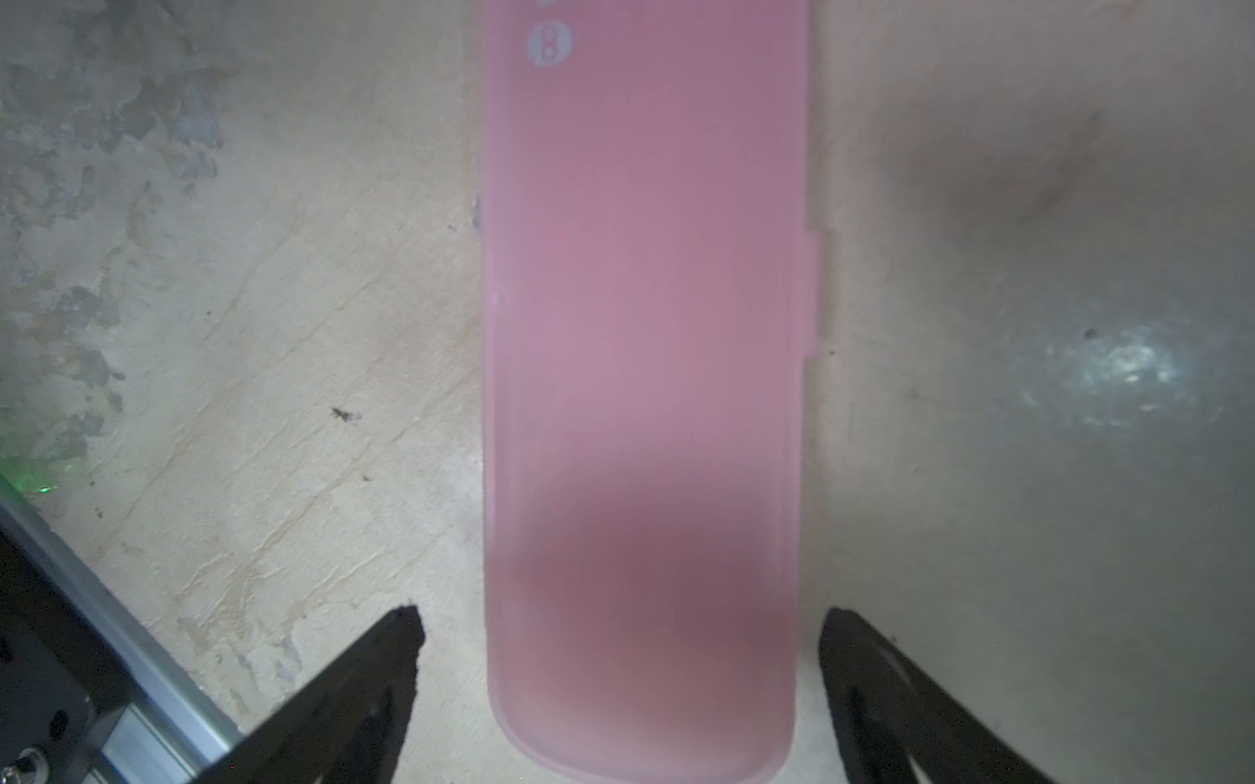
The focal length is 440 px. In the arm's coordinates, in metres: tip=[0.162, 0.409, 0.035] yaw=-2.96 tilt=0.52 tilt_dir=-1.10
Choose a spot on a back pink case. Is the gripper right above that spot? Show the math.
Back pink case: at (651, 243)
Going straight down, the gripper lands at: (638, 591)
Error right in the picture ≈ 0.004 m
Error up in the picture ≈ 0.087 m
Picture right, in the arm's axes = (cos(yaw), sin(yaw)) = (cos(-2.96), sin(-2.96)) = (-0.984, -0.181)
Picture up, in the arm's axes = (-sin(yaw), cos(yaw)) = (0.181, -0.984)
Move = error right × picture right + error up × picture up = 0.004 × (-0.984, -0.181) + 0.087 × (0.181, -0.984) = (0.012, -0.086) m
Target = tip + move = (0.162, 0.409) + (0.012, -0.086) = (0.174, 0.323) m
Length of the move = √(0.012² + (-0.086)²) = 0.087 m
Lined up (within 0.02 m)? 0.087 ≥ 0.02, so no
